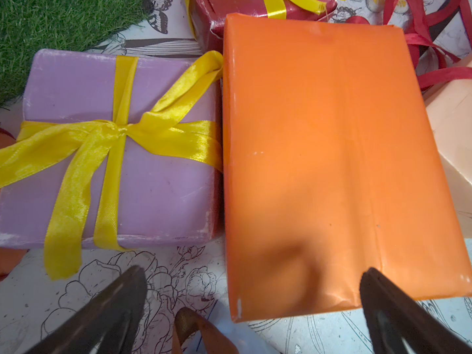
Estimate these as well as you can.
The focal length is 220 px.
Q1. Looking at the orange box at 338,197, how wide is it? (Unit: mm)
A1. 138

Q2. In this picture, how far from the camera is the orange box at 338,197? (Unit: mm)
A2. 126

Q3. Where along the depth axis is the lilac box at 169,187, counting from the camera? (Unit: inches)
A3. 5.8

